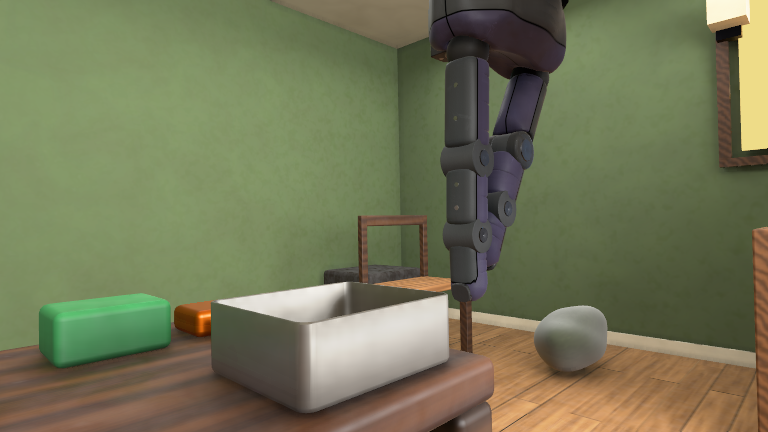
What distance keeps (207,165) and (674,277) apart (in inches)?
128.85

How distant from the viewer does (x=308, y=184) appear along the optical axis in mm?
3879

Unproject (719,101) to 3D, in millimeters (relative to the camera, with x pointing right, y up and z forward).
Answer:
(2048, 699, 2778)

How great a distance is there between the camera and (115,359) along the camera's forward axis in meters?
0.428

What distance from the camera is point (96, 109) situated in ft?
9.080

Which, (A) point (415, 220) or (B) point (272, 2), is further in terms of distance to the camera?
(B) point (272, 2)

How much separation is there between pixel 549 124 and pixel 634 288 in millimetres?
1366

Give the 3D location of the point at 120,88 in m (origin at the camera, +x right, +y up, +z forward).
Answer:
(-1.659, 0.803, 2.864)

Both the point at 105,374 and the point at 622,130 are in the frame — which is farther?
the point at 622,130

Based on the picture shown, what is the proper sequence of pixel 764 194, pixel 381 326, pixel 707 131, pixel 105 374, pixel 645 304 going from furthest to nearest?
pixel 645 304
pixel 707 131
pixel 764 194
pixel 105 374
pixel 381 326

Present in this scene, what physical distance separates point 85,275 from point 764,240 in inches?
132.99

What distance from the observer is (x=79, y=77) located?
2.708 metres

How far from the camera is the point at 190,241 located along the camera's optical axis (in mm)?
3154

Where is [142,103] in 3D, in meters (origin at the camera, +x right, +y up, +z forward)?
(-1.568, 0.730, 2.954)

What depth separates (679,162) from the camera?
9.740 ft

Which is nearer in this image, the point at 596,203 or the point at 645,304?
the point at 645,304

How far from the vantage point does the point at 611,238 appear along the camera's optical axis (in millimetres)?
3263

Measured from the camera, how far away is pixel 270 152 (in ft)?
11.885

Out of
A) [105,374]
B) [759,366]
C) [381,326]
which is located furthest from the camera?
[759,366]

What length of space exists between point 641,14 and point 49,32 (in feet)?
12.252

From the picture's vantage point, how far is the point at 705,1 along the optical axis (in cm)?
286.7

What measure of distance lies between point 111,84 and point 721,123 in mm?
3759

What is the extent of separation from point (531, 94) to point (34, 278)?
308.8 centimetres
